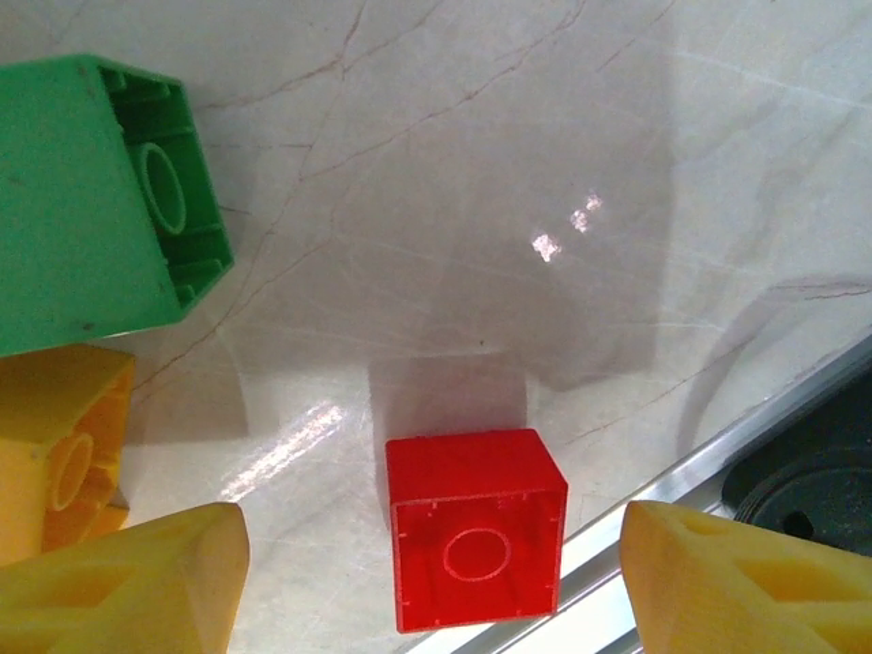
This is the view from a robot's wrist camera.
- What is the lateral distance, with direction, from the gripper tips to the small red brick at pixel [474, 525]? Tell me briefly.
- From here, 0.8 cm right.
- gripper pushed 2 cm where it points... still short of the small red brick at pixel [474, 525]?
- Nope
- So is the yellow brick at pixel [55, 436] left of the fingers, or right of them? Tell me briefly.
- Looks like left.
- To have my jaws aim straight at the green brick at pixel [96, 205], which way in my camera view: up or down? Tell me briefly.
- Up, toward the green brick at pixel [96, 205].
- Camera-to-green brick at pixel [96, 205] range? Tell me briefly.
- 6.2 cm, roughly.
